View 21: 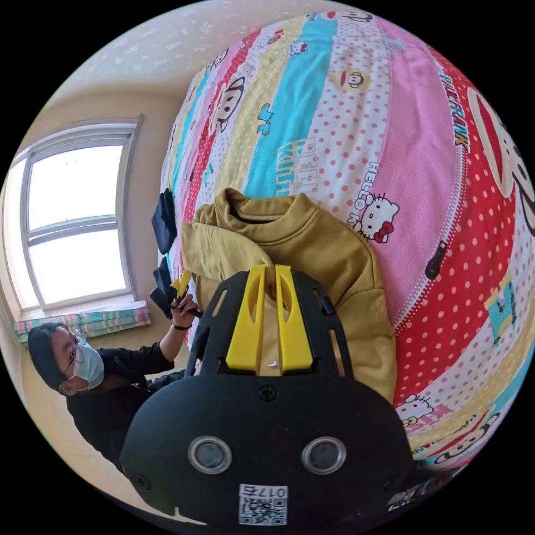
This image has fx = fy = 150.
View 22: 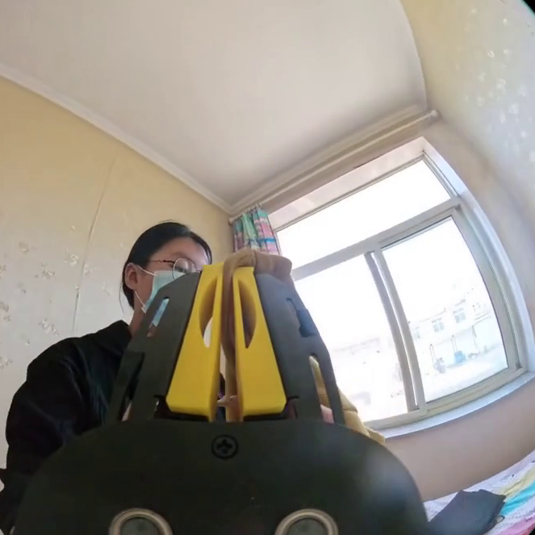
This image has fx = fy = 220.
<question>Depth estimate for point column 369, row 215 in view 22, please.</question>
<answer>Roughly 1884 millimetres</answer>
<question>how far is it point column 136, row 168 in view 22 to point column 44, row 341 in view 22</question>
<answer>Roughly 1244 millimetres</answer>
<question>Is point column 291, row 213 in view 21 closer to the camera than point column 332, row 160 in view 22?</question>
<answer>Yes</answer>
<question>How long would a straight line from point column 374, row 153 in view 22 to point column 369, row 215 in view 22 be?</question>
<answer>Roughly 537 millimetres</answer>
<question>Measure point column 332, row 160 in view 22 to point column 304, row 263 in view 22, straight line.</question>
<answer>Roughly 954 millimetres</answer>
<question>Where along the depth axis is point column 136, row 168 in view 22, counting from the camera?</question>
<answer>Roughly 1294 millimetres</answer>
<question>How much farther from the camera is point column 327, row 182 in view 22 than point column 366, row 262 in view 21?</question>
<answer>1746 millimetres</answer>
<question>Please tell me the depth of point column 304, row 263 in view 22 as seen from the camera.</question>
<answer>Roughly 2038 millimetres</answer>
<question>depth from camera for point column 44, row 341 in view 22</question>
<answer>Roughly 544 millimetres</answer>
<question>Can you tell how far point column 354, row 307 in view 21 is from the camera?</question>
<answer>Roughly 148 millimetres</answer>
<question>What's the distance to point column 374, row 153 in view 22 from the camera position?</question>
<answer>Roughly 1708 millimetres</answer>
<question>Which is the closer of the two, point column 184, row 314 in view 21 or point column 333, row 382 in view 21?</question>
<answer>Point column 333, row 382 in view 21</answer>
